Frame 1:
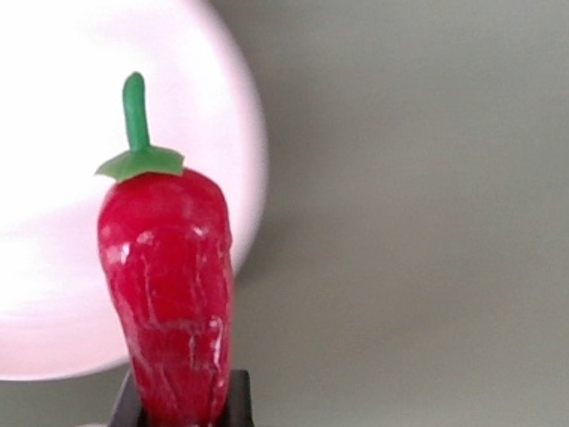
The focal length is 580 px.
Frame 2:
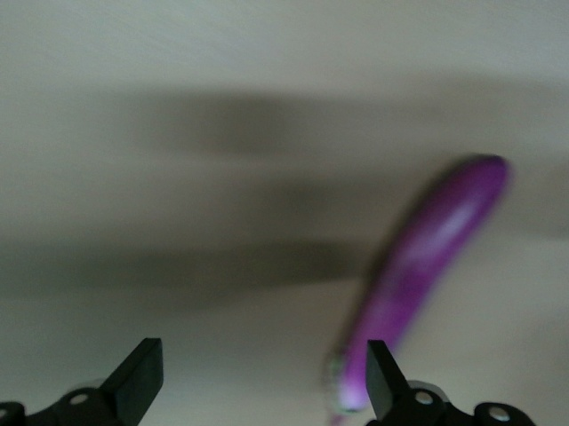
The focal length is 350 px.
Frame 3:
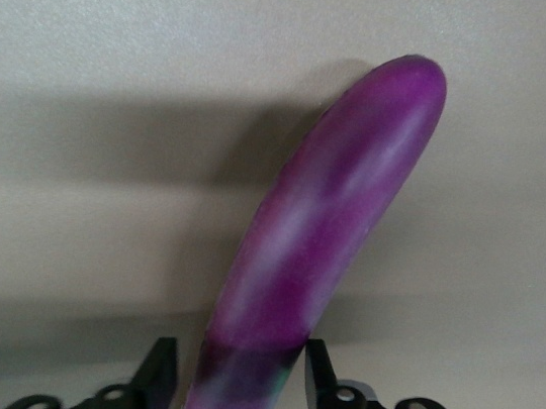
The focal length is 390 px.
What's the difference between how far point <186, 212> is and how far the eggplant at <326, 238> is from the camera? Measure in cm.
2.4 cm
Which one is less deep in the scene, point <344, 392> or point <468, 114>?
point <344, 392>
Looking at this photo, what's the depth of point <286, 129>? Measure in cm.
15.1 cm
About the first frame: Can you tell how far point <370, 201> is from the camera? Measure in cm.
27.4 cm
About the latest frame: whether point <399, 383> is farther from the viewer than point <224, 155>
yes
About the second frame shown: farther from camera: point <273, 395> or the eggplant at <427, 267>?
point <273, 395>
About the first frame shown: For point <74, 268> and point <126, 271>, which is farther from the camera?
point <74, 268>
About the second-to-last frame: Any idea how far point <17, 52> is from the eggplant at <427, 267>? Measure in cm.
25.9 cm
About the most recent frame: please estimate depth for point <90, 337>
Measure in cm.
15.9 cm
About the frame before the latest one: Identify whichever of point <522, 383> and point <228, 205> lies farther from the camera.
point <522, 383>
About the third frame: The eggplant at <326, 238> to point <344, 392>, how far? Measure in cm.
4.7 cm
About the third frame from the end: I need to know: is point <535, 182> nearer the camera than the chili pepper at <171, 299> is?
no
